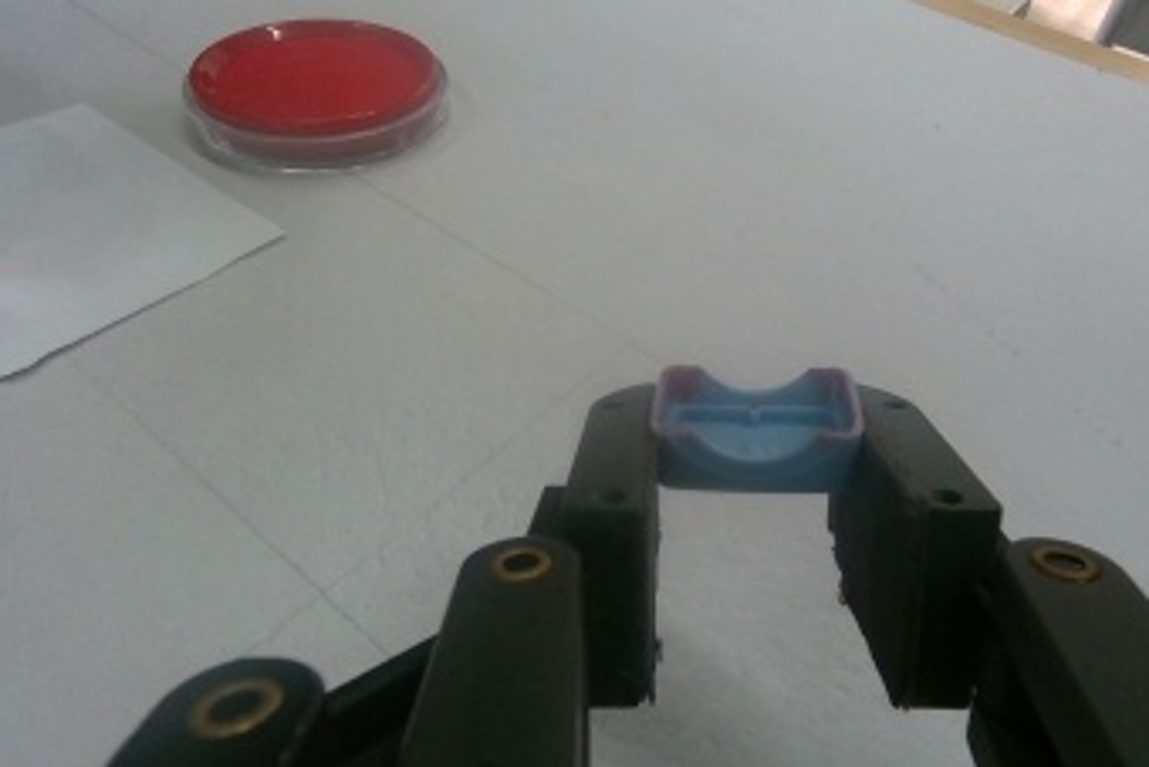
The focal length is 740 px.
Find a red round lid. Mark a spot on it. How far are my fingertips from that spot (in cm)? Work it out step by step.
Where the fingertips would meet: pixel (739, 447), depth ≈ 11.2 cm
Red round lid: pixel (302, 76), depth ≈ 23.9 cm
Forward = object depth - fingertip depth = 23.9 - 11.2 = 12.7 cm
Right of the fingertips ≈ -13.3 cm
Down from the fingertips ≈ -11.4 cm
Distance = √(forward² + right² + down²) = √(12.7² + (-13.3)² + (-11.4)²) = 21.6 cm
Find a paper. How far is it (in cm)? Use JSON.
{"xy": [106, 228], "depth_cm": 19.9}
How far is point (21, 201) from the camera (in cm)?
20.3
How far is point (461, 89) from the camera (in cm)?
26.9
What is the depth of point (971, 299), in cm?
22.0
